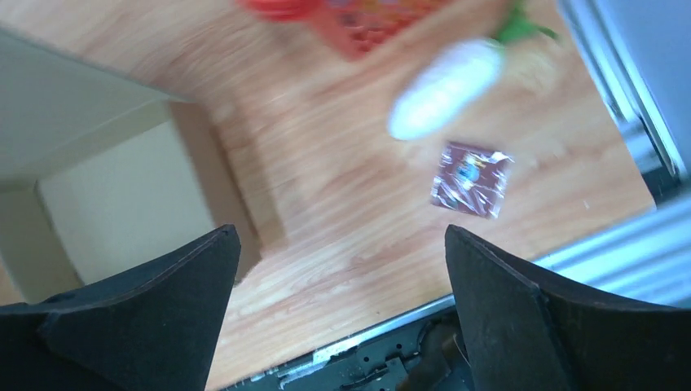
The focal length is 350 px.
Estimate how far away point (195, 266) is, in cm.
9.4
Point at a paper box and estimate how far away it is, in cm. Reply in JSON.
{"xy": [118, 189], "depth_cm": 42.2}
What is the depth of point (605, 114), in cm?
34.2
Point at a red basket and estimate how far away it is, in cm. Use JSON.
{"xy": [356, 24], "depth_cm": 26.9}
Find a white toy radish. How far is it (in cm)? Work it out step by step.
Position in the image: (466, 68)
Edge pixels: (390, 130), (529, 20)
Apparent size = sqrt((529 - 390)^2 + (130 - 20)^2) = 177 px
True size ≈ 17.2 cm
Distance from the camera = focal length * true size / apparent size = 350 * 17.2 / 177 = 34.0 cm
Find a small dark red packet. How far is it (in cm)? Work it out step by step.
Position in the image: (468, 187)
Edge pixels: (439, 171), (504, 188)
Apparent size = sqrt((504 - 439)^2 + (188 - 171)^2) = 67 px
True size ≈ 6.8 cm
Distance from the camera = focal length * true size / apparent size = 350 * 6.8 / 67 = 35.5 cm
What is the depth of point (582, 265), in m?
0.357
